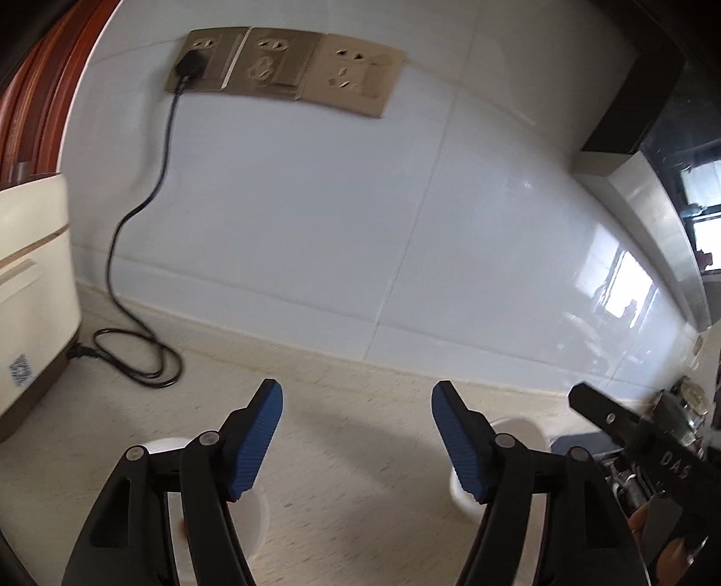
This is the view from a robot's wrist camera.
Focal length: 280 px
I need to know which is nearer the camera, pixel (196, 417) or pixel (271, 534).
Pixel (271, 534)

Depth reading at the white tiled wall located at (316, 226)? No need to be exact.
26 centimeters

